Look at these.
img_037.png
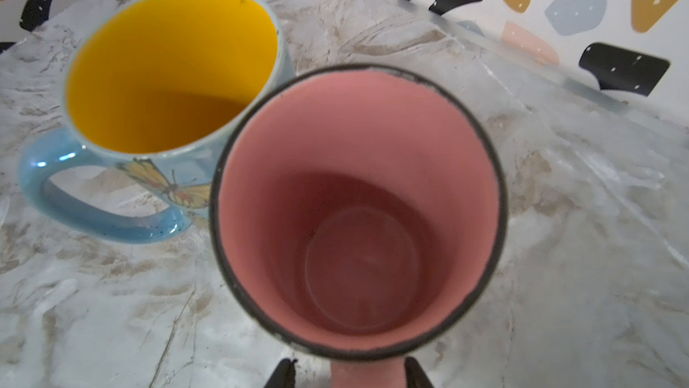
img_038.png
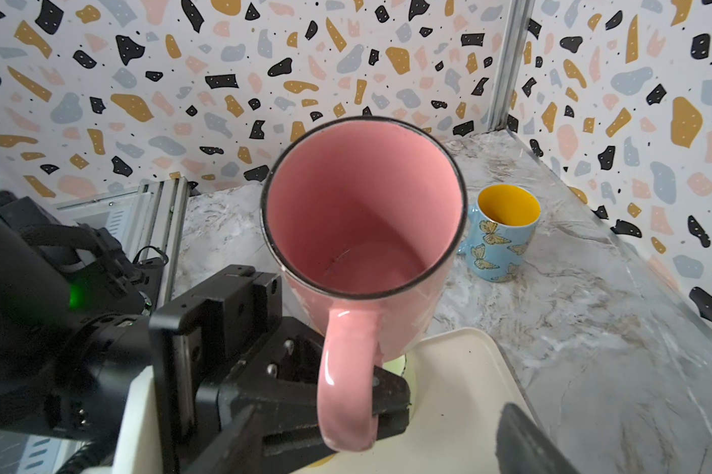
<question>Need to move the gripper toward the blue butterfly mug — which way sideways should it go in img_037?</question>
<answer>Left</answer>
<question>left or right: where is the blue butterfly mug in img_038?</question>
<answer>Right</answer>
